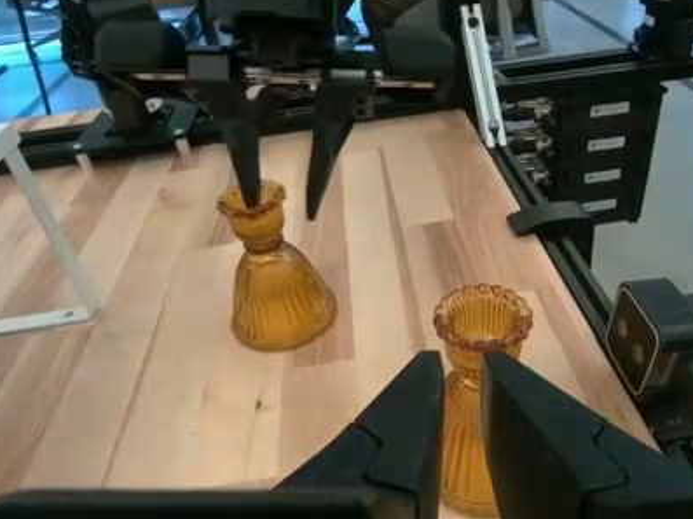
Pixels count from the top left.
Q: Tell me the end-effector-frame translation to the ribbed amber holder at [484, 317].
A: Right by 0.8 inches, down by 1.7 inches and forward by 5.1 inches
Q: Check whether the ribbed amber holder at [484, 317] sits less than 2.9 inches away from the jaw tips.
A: No
